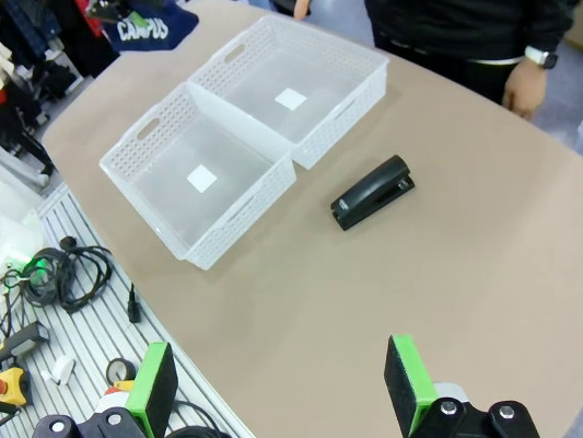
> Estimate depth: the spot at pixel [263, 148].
0.613 m
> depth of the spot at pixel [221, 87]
0.719 m
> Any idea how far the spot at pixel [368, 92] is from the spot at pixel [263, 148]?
0.184 m
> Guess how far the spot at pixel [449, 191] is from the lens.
0.518 m
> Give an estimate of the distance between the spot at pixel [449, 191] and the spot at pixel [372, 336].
0.224 m
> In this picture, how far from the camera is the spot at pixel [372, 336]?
0.458 m
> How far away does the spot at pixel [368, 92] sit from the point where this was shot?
0.577 m
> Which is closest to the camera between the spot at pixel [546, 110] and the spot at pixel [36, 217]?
the spot at pixel [36, 217]
